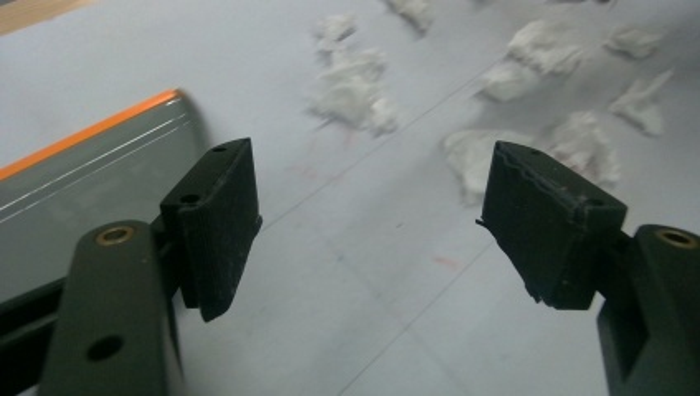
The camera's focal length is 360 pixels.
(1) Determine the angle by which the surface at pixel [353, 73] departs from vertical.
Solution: 79 degrees
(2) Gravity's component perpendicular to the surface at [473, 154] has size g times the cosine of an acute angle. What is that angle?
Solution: 13 degrees
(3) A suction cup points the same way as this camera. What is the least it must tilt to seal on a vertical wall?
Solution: 60 degrees
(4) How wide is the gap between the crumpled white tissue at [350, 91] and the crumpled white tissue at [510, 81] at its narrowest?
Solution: 6.4 cm
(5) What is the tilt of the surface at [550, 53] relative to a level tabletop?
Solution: 3 degrees
